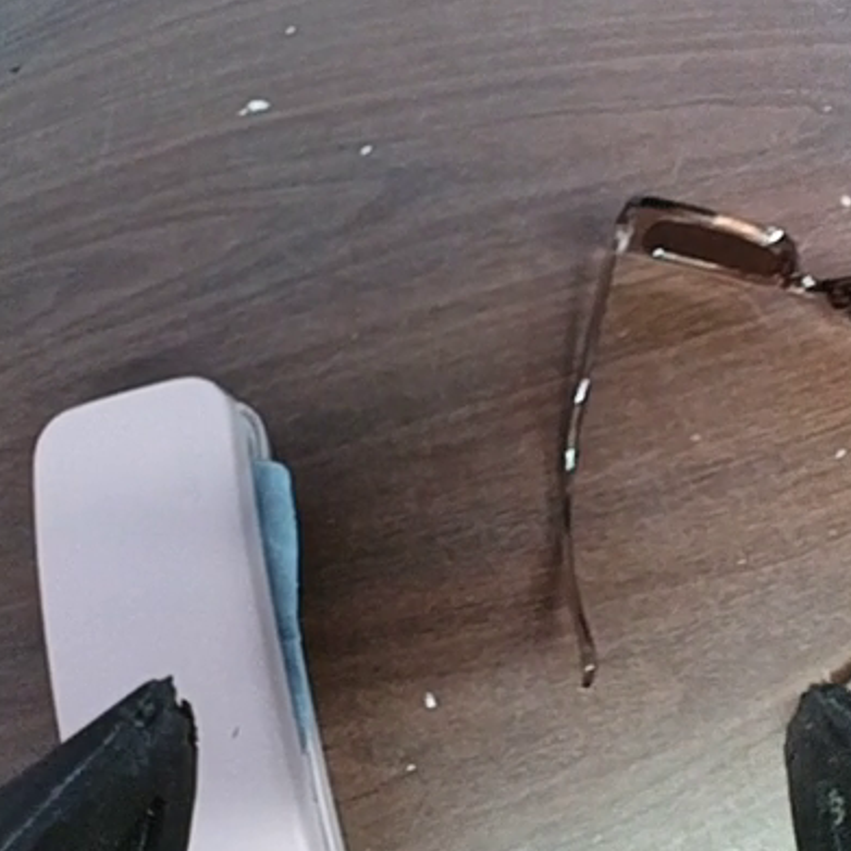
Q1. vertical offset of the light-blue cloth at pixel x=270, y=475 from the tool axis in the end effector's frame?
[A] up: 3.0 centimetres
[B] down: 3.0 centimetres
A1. B

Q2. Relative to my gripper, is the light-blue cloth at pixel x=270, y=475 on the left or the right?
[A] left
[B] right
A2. A

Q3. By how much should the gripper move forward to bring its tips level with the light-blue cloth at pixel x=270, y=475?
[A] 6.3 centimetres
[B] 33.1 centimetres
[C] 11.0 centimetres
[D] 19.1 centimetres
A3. C

